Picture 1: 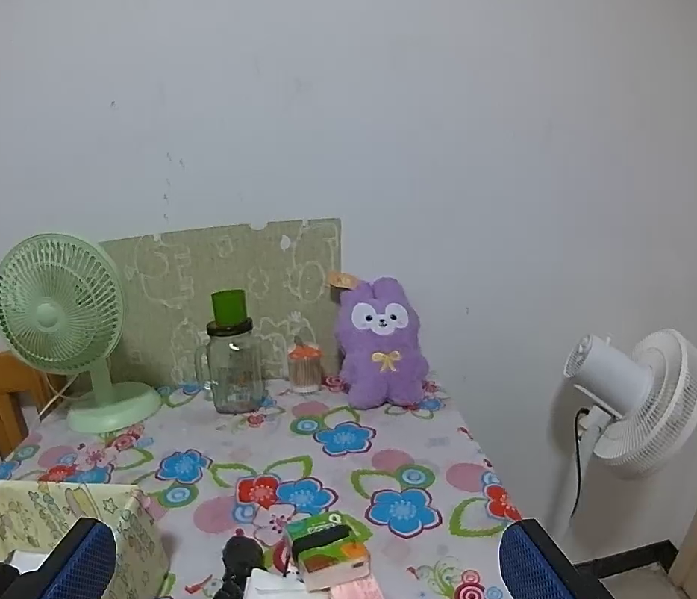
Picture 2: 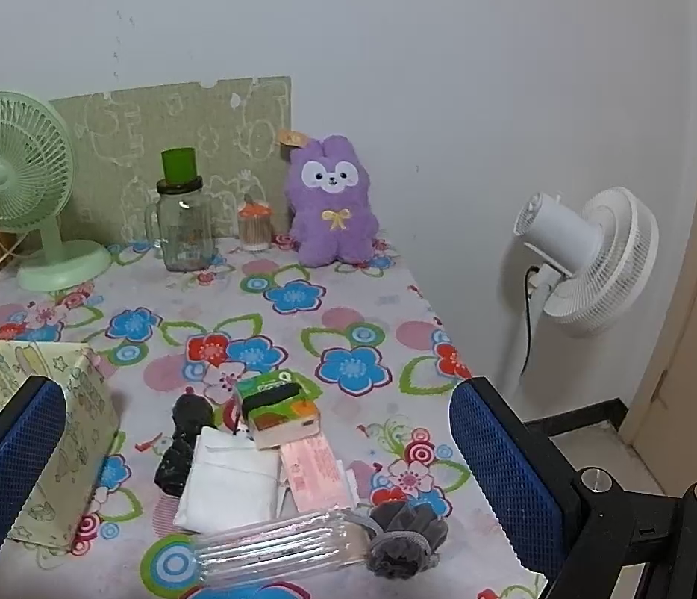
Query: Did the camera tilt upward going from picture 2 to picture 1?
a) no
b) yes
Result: b) yes
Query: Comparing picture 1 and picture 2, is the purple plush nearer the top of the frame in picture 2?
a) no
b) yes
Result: b) yes
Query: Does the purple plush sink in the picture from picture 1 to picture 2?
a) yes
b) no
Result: b) no
